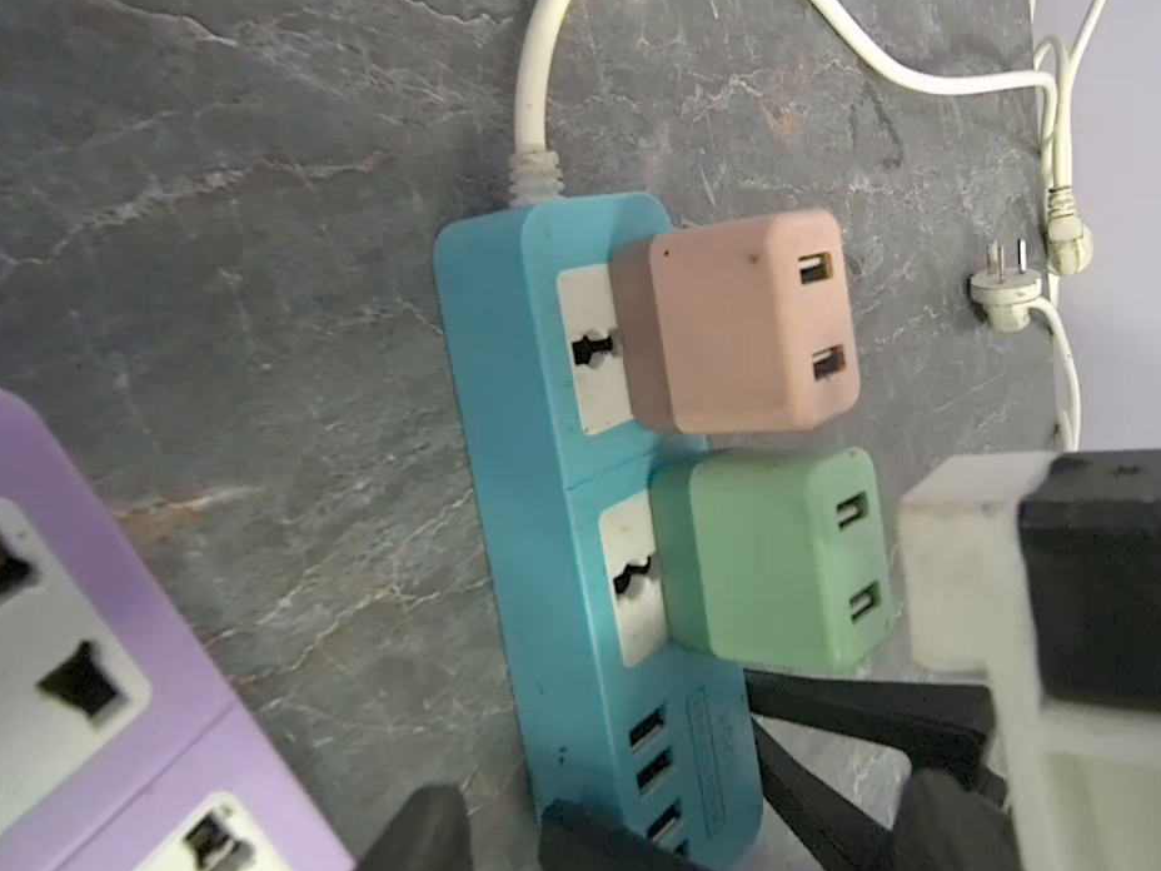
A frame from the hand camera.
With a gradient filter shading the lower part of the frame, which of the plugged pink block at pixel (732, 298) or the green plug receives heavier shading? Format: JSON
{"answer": "the green plug"}
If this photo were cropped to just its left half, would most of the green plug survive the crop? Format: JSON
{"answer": "no"}
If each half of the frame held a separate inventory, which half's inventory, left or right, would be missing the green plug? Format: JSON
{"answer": "left"}
